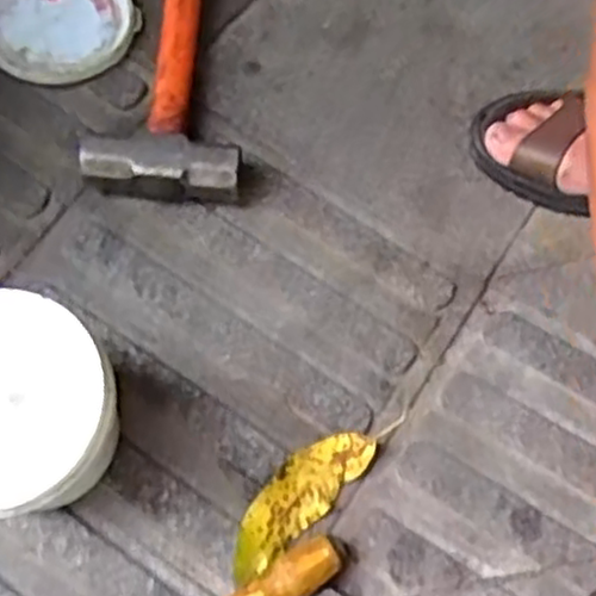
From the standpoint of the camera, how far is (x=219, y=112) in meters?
0.684

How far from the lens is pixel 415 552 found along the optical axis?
576 millimetres

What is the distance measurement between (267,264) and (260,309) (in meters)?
0.036

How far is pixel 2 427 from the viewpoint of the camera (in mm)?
509

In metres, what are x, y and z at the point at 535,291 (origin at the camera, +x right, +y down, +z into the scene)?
(0.181, -0.005, 0.652)

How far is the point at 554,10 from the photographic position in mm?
773

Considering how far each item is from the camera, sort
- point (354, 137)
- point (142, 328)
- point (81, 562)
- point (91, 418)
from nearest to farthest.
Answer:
point (91, 418), point (81, 562), point (142, 328), point (354, 137)

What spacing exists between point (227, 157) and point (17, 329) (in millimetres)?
206

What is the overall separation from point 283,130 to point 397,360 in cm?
20.9

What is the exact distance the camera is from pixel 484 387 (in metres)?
0.622

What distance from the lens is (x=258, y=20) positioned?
738 mm

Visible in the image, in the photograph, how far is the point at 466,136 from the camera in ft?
2.296

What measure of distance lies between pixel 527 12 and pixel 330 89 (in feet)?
0.683

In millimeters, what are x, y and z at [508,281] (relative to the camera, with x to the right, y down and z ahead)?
(161, -12, 654)

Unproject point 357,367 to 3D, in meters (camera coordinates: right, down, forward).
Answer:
(0.043, 0.051, 0.622)

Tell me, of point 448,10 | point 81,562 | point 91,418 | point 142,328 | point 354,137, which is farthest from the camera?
point 448,10

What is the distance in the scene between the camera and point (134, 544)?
574 mm

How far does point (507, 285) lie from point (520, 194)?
0.078 m

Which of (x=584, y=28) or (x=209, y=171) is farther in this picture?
(x=584, y=28)

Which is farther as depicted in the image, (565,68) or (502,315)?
(565,68)

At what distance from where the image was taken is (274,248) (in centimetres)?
64.9

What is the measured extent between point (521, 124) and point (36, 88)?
383 millimetres

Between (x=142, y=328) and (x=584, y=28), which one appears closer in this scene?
(x=142, y=328)
